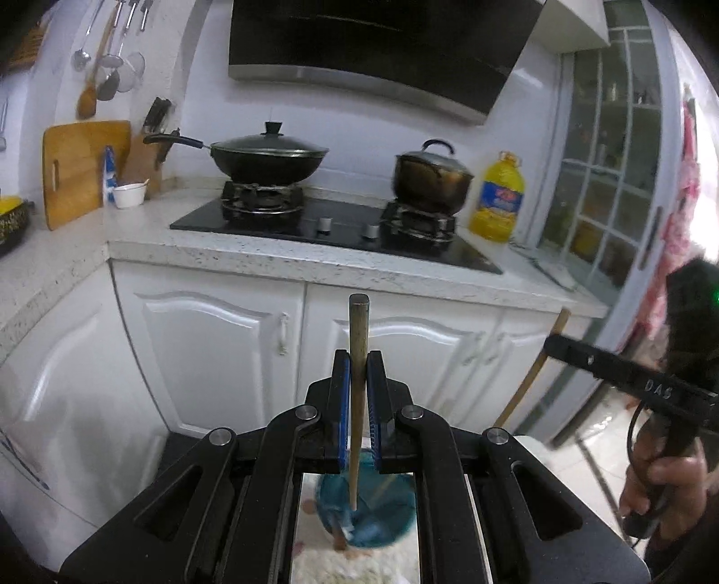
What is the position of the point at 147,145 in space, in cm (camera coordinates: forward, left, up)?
(56.2, 62.1, 44.4)

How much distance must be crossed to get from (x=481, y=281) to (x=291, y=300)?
0.373 m

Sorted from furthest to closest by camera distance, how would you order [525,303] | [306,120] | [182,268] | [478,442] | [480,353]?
[306,120], [480,353], [525,303], [182,268], [478,442]

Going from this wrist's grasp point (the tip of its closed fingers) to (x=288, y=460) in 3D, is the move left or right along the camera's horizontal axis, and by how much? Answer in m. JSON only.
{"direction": "left", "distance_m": 0.017}

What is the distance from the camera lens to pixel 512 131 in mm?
857

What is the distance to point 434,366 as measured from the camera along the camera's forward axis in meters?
0.636

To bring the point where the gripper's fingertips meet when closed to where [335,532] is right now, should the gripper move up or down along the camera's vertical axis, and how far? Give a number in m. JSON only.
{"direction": "down", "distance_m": 0.204}

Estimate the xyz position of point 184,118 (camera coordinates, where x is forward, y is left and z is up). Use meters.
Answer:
(0.724, 0.633, 0.647)

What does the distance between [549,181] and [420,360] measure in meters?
0.980

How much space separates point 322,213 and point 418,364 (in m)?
0.455

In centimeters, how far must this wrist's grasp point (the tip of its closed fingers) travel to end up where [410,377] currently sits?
55.6

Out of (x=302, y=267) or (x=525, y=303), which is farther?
(x=525, y=303)

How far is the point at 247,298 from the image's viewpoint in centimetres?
49.4

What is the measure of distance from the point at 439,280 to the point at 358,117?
0.689 m

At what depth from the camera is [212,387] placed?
0.612 m

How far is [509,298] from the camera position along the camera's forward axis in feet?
1.739

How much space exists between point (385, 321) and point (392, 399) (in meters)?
0.471

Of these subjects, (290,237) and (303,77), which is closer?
(290,237)

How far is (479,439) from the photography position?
6.6 centimetres

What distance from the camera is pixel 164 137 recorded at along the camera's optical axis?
0.492 metres

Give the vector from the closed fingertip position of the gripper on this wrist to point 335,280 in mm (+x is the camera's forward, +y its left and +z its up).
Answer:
(339, 35, 59)

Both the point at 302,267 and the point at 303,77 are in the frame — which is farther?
the point at 303,77

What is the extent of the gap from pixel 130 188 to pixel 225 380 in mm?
593

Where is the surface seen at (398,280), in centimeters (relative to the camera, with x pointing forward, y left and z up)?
(48.1, -7.5, 2.3)

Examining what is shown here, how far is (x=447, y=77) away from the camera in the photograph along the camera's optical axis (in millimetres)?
644

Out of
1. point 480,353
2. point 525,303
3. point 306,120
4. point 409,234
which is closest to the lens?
point 525,303

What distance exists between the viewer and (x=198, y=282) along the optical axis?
1.526 feet
